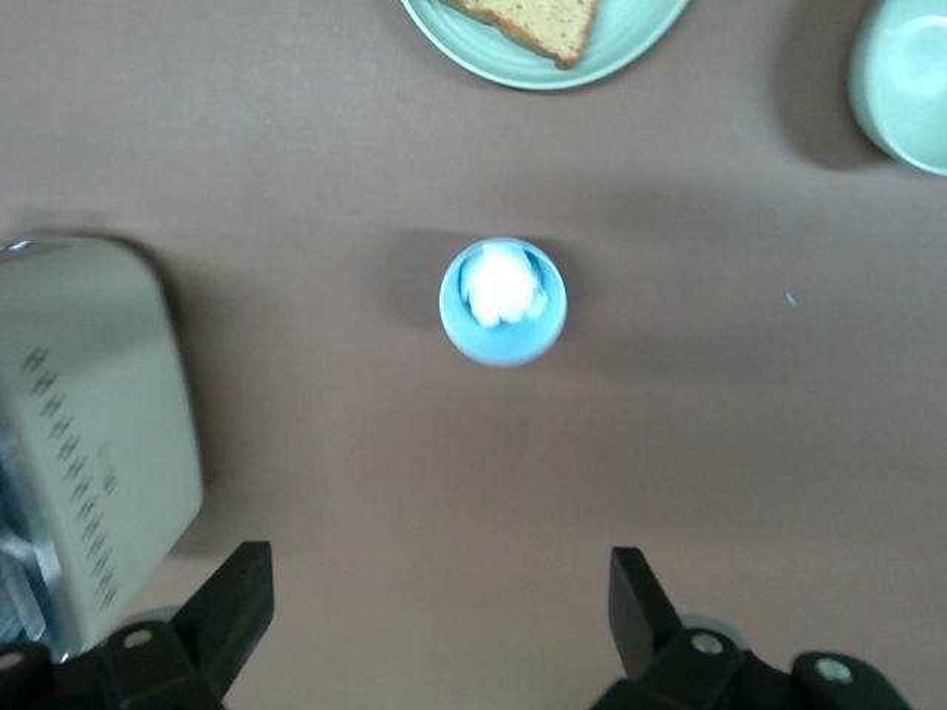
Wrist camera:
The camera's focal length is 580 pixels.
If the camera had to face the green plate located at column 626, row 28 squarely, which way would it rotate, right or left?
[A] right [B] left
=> [A] right
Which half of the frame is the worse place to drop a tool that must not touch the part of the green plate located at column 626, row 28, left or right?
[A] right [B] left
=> [A] right
